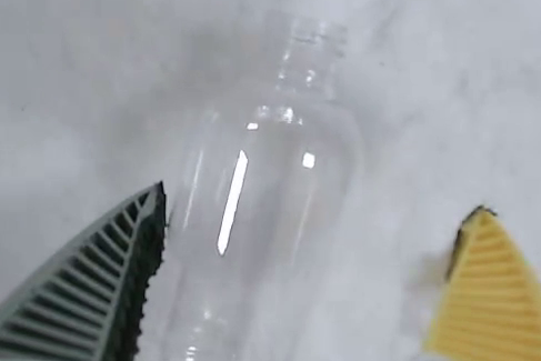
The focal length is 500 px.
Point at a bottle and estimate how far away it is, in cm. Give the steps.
Location: (260, 194)
Opposite edges: (179, 188), (331, 235)
Apparent size = √((331 − 179)² + (235 − 188)²) = 159 px
Physical size ≈ 4.6 cm
Distance = focal length × physical size / apparent size = 500 × 4.6 / 159 = 14.5 cm
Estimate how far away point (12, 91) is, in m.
0.141
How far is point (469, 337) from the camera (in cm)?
8.7
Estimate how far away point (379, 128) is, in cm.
13.8
